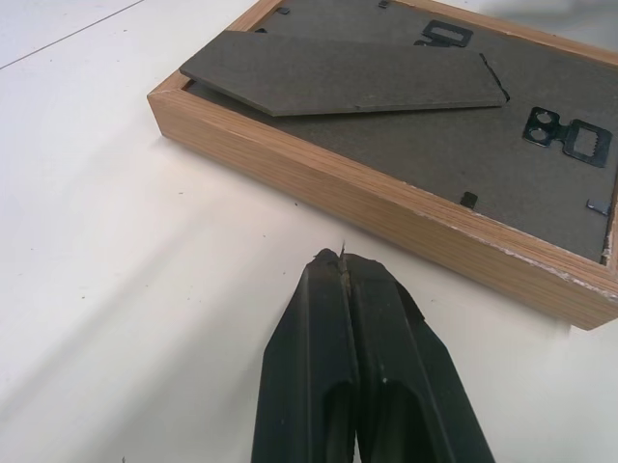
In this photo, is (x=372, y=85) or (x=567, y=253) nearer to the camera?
(x=567, y=253)

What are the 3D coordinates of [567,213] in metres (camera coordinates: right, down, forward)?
(0.078, -0.006, 0.114)

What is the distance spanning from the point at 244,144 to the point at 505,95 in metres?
0.099

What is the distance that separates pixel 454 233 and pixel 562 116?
72 mm

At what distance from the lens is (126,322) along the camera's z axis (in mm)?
114

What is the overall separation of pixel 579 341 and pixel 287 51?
0.466 feet

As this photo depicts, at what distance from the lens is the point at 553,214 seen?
0.371 feet

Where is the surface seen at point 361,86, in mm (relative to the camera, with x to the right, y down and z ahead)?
(19, -53, 136)

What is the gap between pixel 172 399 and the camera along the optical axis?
104 mm

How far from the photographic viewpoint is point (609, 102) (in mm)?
142

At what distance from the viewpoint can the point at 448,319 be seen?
0.118m

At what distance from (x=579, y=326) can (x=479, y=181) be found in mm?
52

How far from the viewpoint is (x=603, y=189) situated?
0.119 meters

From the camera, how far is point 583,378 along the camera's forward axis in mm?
110

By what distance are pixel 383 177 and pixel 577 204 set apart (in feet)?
0.198

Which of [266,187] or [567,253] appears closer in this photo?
[567,253]

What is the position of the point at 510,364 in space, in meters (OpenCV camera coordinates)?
(0.060, 0.039, 0.112)

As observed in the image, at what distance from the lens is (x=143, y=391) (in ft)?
0.344

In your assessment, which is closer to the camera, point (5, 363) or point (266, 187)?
point (5, 363)

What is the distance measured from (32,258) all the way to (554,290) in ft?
0.532

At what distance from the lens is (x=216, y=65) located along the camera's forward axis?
0.461 ft
